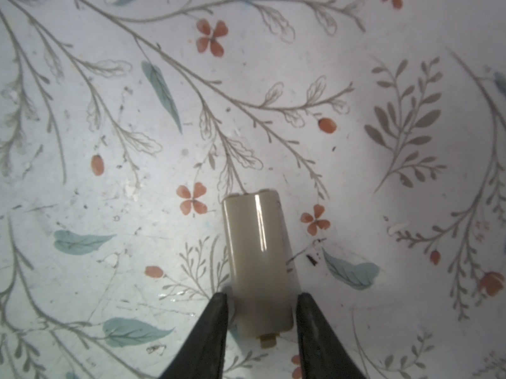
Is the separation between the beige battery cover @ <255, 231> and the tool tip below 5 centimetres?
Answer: yes
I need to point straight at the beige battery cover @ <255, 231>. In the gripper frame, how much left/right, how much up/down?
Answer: left: 0.2 centimetres; up: 3.1 centimetres
